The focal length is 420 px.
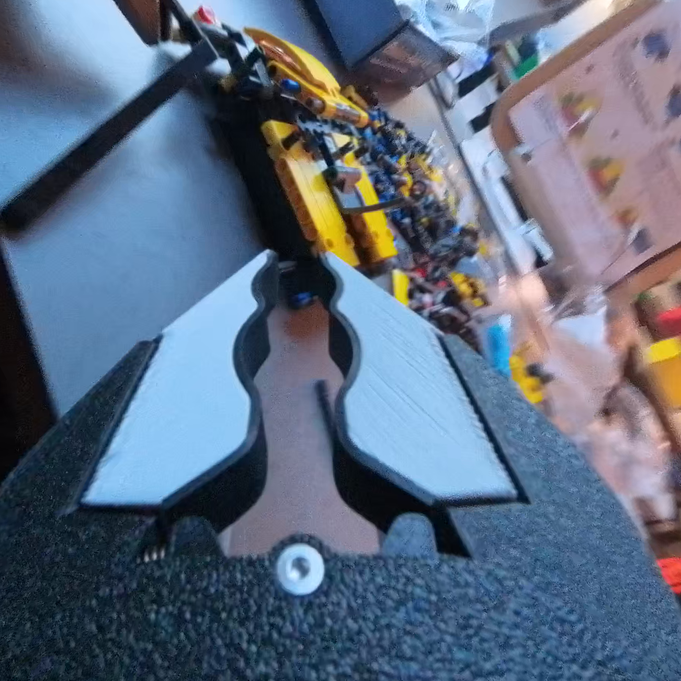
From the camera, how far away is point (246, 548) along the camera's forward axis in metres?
0.146

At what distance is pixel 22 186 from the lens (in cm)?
11.3

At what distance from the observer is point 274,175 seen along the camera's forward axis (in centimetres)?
18.8

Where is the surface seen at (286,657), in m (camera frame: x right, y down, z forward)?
(-0.006, 0.033, 0.048)

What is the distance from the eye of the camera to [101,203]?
13.3 cm

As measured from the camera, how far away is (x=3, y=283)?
10.8cm

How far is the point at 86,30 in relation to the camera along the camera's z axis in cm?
14.5

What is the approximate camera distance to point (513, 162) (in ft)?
1.690

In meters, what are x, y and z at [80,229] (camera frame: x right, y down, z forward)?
(-0.084, -0.036, 0.125)

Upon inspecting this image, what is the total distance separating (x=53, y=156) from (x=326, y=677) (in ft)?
0.498

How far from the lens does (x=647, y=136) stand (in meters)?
0.531

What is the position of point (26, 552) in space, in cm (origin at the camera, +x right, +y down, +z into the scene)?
(-4.2, 2.8, 5.6)

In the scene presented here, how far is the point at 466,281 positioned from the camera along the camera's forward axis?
406mm
